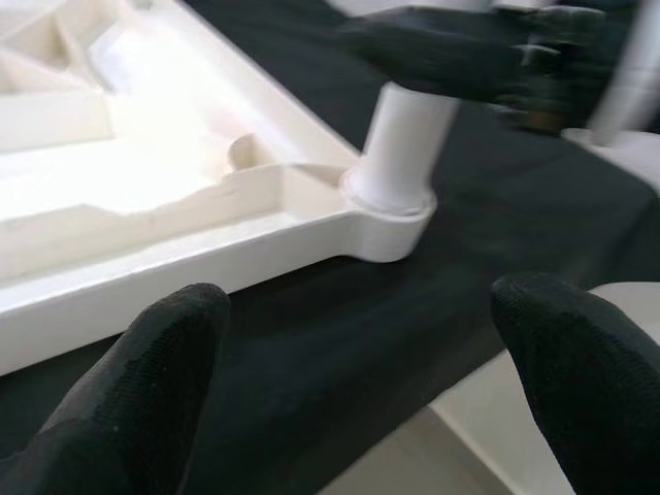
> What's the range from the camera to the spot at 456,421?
The spot at 456,421 sits 79.7 cm from the camera.
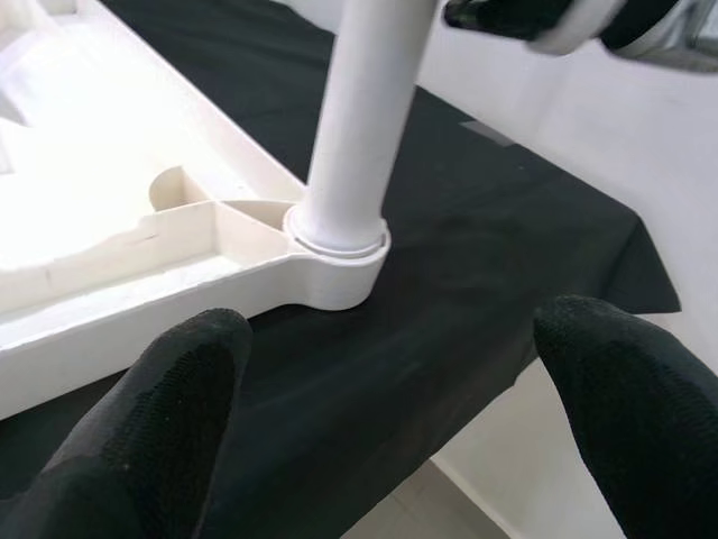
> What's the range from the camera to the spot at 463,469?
The spot at 463,469 sits 81.8 cm from the camera.
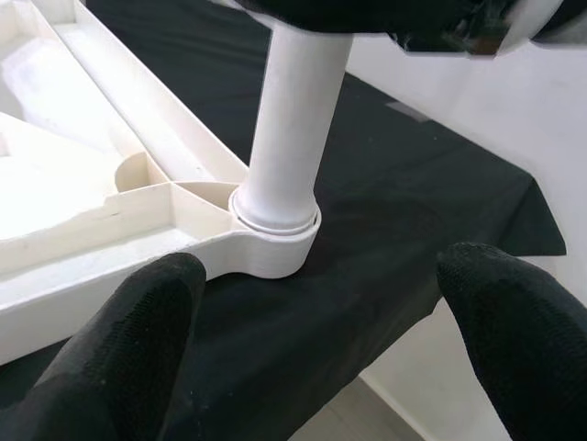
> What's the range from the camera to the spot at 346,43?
The spot at 346,43 sits 16.6 cm from the camera.
